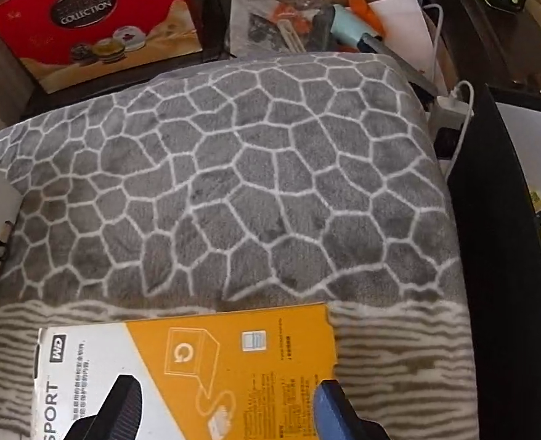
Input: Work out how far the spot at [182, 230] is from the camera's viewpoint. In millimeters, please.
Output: Around 231 millimeters.
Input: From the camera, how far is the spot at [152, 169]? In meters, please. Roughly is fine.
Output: Around 0.26 meters.
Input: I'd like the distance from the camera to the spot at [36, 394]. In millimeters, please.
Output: Around 145 millimeters.
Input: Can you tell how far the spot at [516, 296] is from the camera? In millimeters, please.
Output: Around 187 millimeters.
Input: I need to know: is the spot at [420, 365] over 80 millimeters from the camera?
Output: Yes.
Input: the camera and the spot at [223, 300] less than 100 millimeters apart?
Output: No.
